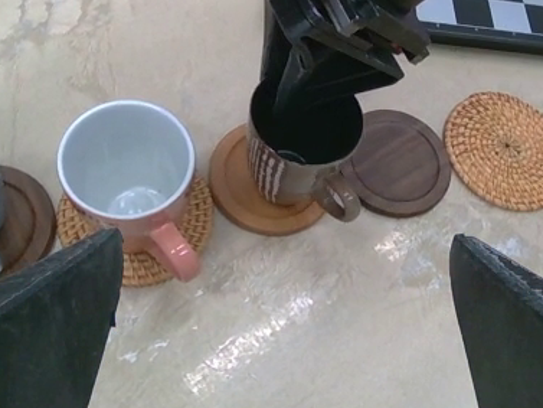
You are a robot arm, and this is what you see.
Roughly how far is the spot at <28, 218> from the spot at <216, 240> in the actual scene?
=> 0.119 metres
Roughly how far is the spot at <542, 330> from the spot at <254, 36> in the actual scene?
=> 0.403 metres
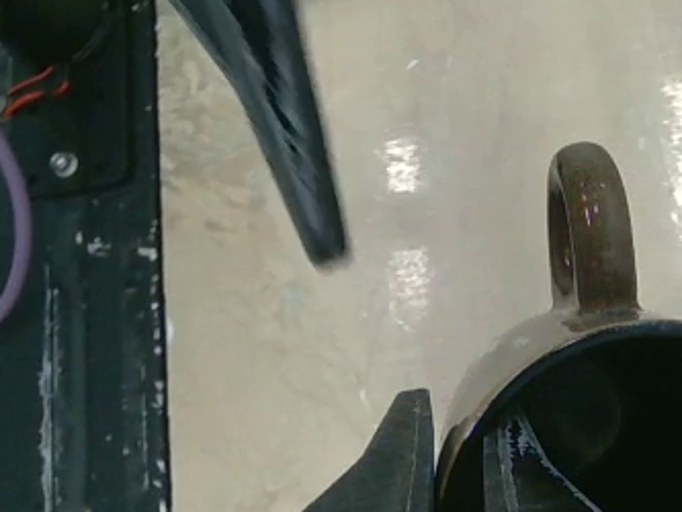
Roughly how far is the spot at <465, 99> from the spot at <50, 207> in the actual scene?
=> 0.233 metres
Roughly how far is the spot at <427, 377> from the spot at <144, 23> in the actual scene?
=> 0.256 metres
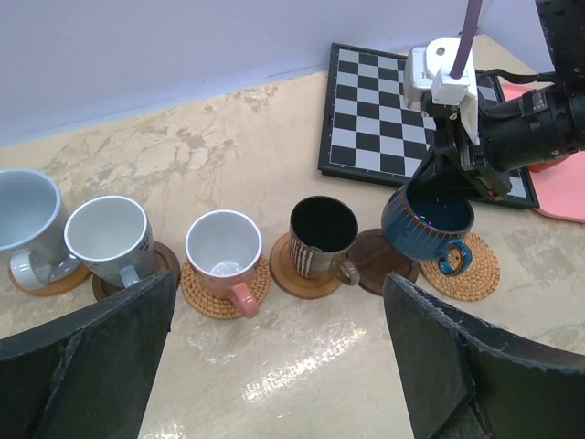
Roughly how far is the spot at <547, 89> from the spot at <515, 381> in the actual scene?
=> 0.286 metres
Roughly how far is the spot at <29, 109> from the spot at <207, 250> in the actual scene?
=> 0.355 metres
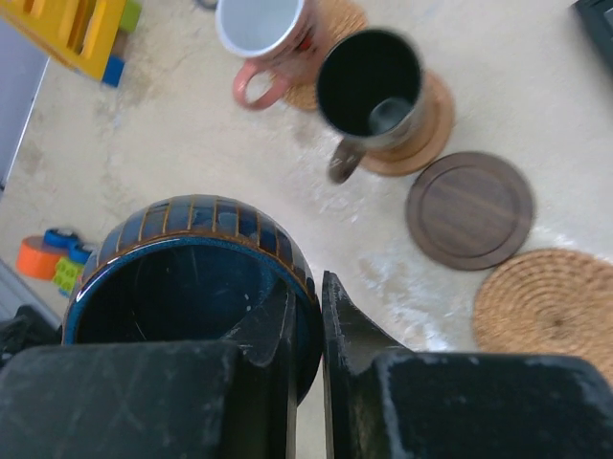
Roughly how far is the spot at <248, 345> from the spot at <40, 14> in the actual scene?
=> 0.425 metres
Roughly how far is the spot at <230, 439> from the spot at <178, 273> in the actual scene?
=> 0.113 metres
